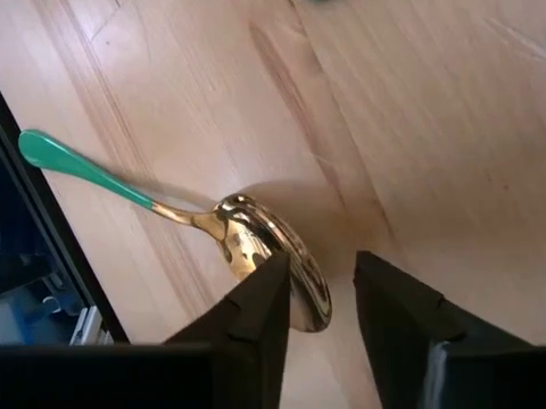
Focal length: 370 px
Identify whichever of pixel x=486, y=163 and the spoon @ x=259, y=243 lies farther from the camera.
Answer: The more distant is the spoon @ x=259, y=243.
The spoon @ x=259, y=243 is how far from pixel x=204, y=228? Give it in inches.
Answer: Approximately 1.2 inches.
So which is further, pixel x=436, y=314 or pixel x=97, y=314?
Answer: It's pixel x=97, y=314.
